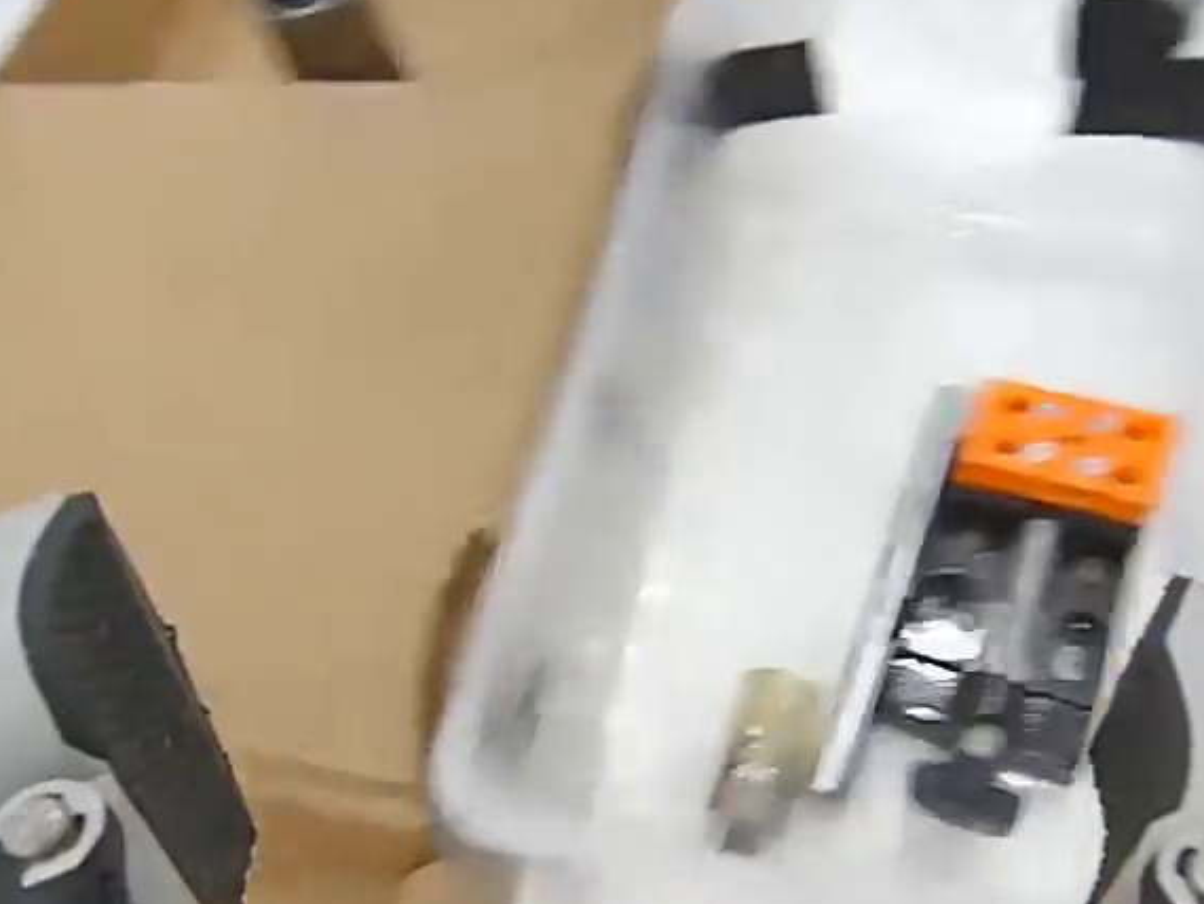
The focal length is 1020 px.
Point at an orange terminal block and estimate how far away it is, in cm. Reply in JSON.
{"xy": [1040, 444], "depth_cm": 29.9}
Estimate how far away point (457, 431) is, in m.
0.328
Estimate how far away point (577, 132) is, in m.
0.372
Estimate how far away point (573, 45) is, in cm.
49.0
